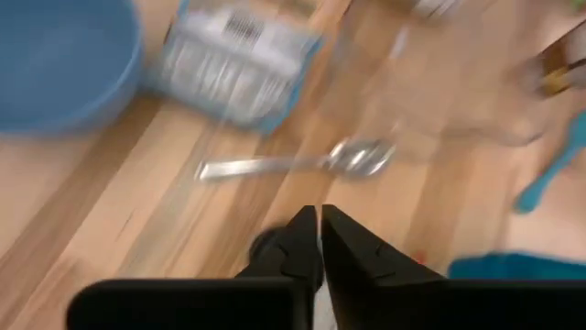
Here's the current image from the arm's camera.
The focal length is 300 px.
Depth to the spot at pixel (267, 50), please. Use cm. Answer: 26.2 cm
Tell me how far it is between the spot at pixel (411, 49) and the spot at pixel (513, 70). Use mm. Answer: 138 mm
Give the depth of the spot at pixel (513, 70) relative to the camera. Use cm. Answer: 36.4 cm
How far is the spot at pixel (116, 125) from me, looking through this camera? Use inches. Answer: 10.5 in
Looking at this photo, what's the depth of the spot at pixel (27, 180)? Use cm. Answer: 24.4 cm
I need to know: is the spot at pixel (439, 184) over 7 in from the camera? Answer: yes
